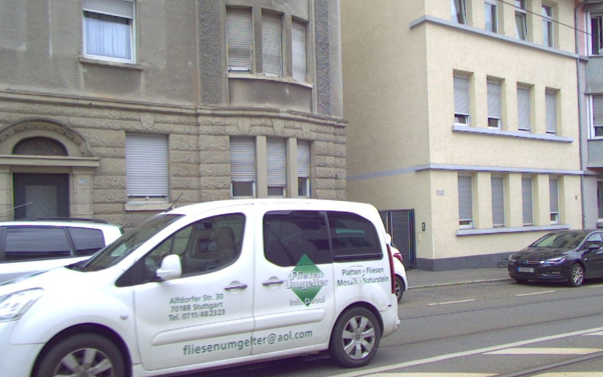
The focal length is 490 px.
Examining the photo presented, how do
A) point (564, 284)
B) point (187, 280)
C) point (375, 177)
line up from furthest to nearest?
1. point (375, 177)
2. point (564, 284)
3. point (187, 280)

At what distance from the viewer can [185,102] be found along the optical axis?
1221 centimetres

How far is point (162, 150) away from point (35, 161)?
2.82 metres

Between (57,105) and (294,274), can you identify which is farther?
(57,105)

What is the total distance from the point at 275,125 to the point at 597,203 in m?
16.3

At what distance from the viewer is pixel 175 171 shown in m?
12.1

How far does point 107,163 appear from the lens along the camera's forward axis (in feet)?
37.0

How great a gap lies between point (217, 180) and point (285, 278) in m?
7.97

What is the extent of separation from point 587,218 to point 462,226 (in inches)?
306

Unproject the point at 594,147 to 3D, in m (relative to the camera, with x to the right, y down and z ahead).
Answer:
(12.16, -1.61, 20.77)

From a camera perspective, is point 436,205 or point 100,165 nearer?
point 100,165

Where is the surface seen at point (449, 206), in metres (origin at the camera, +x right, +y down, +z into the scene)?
(4.88, 0.58, 16.34)

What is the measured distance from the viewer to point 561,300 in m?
9.79

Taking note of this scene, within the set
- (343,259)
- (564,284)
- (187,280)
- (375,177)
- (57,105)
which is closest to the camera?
(187,280)

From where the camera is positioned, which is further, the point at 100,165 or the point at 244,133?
the point at 244,133

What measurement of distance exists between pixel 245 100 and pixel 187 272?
8980 mm

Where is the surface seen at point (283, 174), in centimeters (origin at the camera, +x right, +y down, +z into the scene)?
(-49, -36, 1333)

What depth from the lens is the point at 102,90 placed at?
11.4 m

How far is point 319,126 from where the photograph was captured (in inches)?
557

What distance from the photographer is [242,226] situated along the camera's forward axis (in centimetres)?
478

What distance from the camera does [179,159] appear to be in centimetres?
1218

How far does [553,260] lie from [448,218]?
3950 mm

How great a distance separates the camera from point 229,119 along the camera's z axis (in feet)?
41.4
